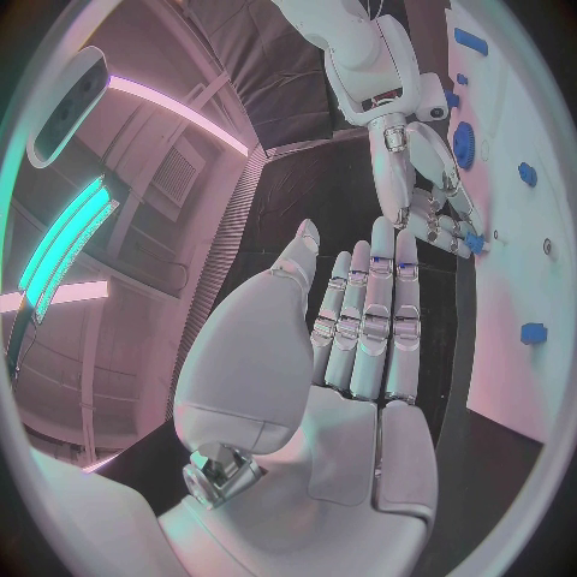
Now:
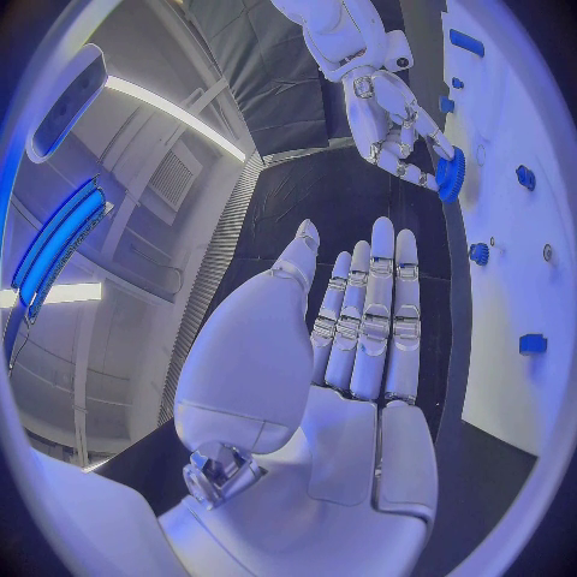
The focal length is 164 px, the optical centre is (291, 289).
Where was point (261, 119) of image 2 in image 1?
[264, 112]
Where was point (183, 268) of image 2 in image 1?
[188, 264]
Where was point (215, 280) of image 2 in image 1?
[221, 274]
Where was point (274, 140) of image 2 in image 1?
[277, 133]
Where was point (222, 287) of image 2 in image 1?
[228, 281]
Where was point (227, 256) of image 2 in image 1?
[232, 250]
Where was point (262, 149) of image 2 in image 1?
[265, 143]
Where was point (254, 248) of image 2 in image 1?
[259, 242]
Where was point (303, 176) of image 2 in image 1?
[307, 168]
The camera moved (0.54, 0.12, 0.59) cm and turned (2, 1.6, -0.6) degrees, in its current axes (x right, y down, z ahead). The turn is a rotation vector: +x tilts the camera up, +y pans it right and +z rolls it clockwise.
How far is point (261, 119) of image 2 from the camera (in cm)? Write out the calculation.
Same point in image 1: (264, 112)
Lens distortion: too large to triangulate
Estimated depth ≈ 93.8 cm
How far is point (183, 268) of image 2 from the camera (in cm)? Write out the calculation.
Same point in image 1: (188, 264)
Lens distortion: too large to triangulate
Estimated depth ≈ 148.7 cm
